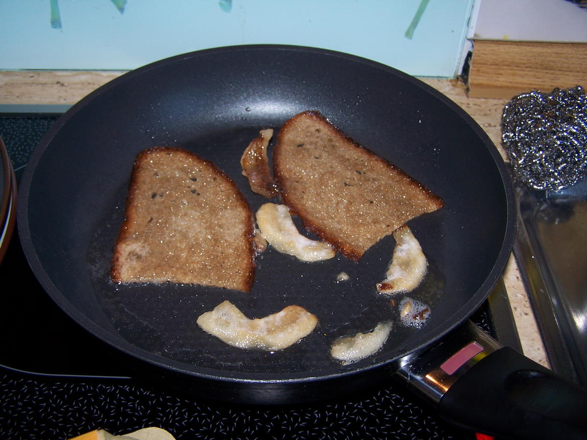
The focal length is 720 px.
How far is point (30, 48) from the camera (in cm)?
53.3
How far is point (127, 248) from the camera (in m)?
0.425
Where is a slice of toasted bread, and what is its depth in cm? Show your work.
Pixel: (343, 186)
Endpoints: (278, 141), (402, 225)
Size in pixels = sqrt((402 - 278)**2 + (225 - 141)**2) = 150 px
Physical size ~ 9.5 cm
Distance = focal length * physical size / size in pixels = 720 * 9.5 / 150 = 45.6 cm
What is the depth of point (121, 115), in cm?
47.8
